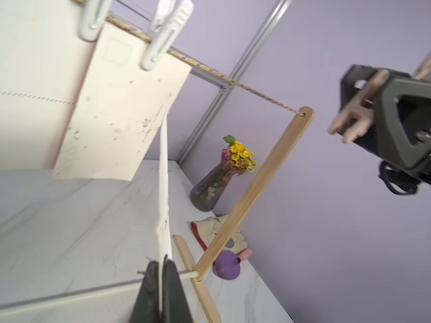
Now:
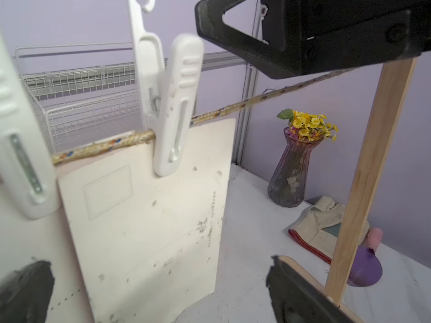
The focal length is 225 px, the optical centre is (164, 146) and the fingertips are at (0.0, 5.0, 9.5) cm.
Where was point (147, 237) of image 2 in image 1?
[117, 102]
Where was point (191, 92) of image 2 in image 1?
[178, 27]
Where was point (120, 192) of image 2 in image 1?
[121, 57]
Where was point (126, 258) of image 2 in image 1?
[102, 105]
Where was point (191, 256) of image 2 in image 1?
[131, 139]
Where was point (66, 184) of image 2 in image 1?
[105, 29]
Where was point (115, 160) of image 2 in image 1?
[128, 38]
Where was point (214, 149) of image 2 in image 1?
[175, 81]
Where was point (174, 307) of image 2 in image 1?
[104, 169]
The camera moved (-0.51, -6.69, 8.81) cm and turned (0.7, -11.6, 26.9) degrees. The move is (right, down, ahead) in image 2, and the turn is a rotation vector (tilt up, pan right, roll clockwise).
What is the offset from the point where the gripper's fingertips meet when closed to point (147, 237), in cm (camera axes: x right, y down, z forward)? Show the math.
Same point in image 1: (117, 102)
Lens distortion: small, but non-square pixels can throw off triangulation
Depth ≈ 12.1 cm
Right of the camera ≈ -0.9 cm
Down from the camera ≈ 4.6 cm
From the fingertips = (right, down, depth) - fingertips = (-0.9, 4.6, 12.1) - (0.0, 5.0, 9.5) = (-0.9, -0.4, 2.6) cm
Is that point where the fingertips would close? no
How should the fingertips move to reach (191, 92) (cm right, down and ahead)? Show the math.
Same point in image 1: (178, 27)
Lens distortion: small, but non-square pixels can throw off triangulation
Depth ≈ 8.5 cm
Right of the camera = (x - centre x) · depth / focal length = (191 - 164) · 8.5 / 225 = 1.0 cm
Down from the camera = (y - centre y) · depth / focal length = (92 - 146) · 8.5 / 225 = -2.0 cm
From the fingertips = (right, down, depth) - fingertips = (1.0, -2.0, 8.5) - (0.0, 5.0, 9.5) = (1.0, -7.0, -1.0) cm
Is that point where the fingertips would close? no
